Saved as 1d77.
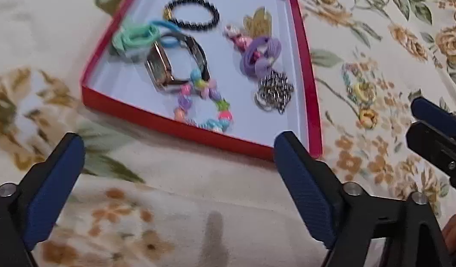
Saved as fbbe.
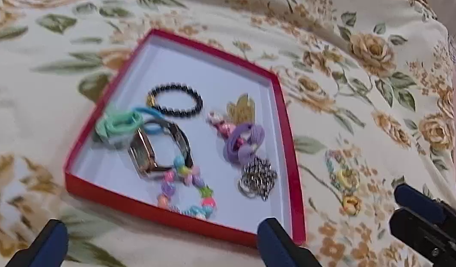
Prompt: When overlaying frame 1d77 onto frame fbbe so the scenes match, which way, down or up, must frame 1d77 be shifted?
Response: down

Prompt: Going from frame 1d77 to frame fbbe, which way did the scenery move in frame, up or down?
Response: down

